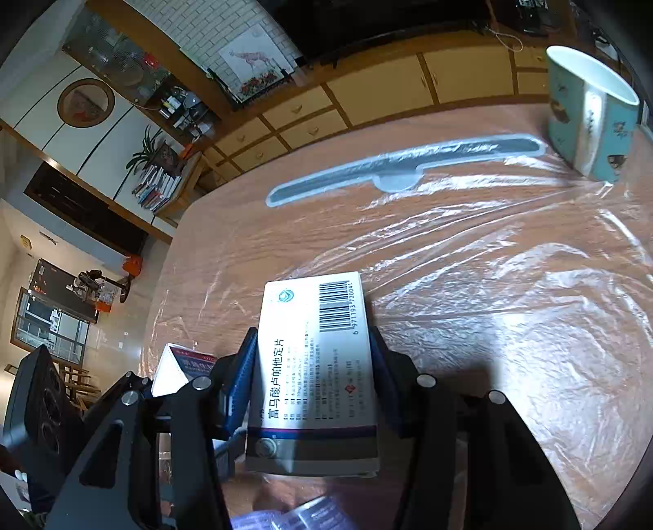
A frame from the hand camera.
please estimate depth for the barcode at pixel <334, 306> Answer: 11.4 cm.
how far past the spot at pixel <481, 272> is the spot at pixel <145, 242>, depth-wise Answer: 268.8 cm.
Estimate how far from the lens the spot at pixel <376, 179> is. Answer: 18.5 cm.
How far does the camera sit from the spot at pixel <393, 178>? Answer: 17.7 cm.
If I'm looking through this camera, how far away is the spot at pixel <390, 237>? Answer: 16.0 cm.
